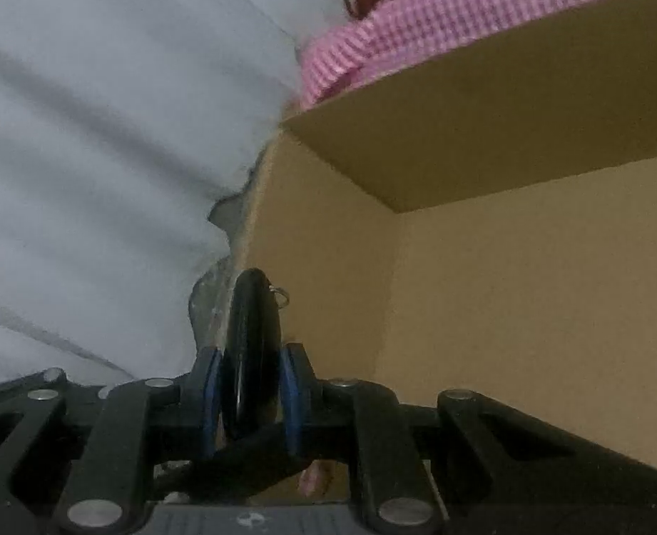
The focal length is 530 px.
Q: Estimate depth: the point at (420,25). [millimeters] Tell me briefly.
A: From the lens, the point at (420,25) is about 361 mm away.
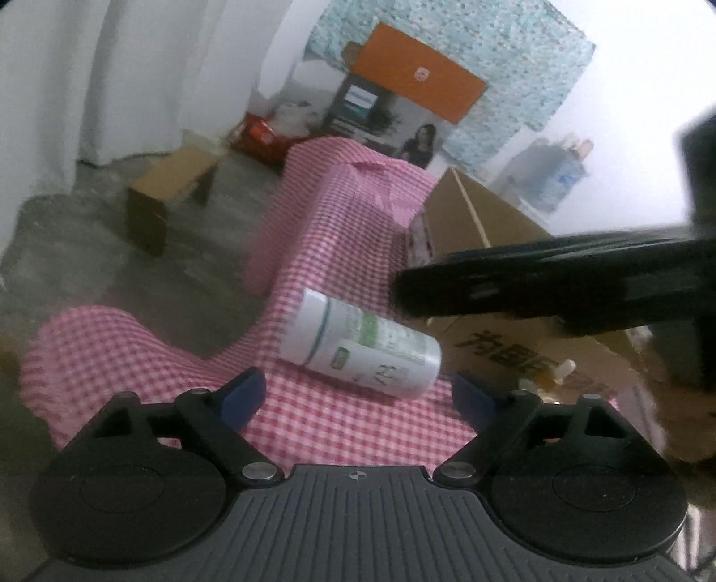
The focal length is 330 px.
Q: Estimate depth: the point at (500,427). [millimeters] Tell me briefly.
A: From the lens, the point at (500,427) is about 77 mm away.
